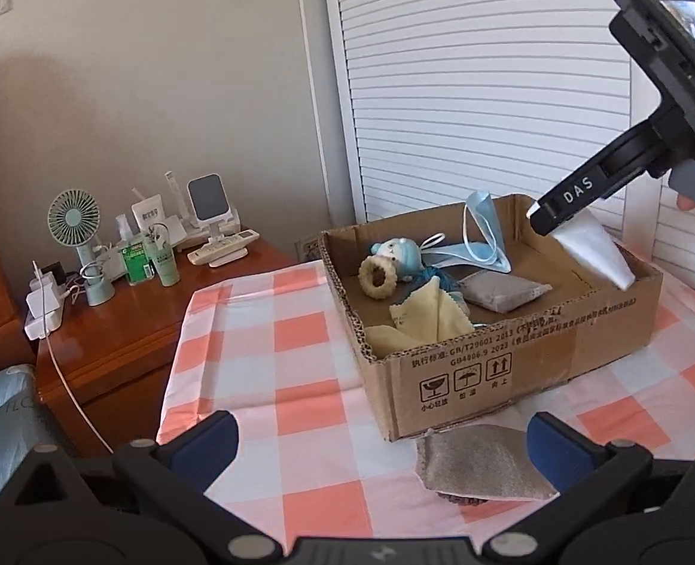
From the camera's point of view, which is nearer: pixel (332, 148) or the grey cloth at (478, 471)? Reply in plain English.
The grey cloth at (478, 471).

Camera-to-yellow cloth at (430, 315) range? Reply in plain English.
Roughly 36.6 cm from the viewpoint.

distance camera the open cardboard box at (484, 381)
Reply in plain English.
29.4 cm, roughly.

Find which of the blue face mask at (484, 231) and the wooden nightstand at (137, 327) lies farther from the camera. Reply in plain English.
It would be the wooden nightstand.

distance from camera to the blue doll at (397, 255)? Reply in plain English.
Looks like 45.8 cm.

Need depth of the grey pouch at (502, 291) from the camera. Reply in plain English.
I'd say 38.7 cm.

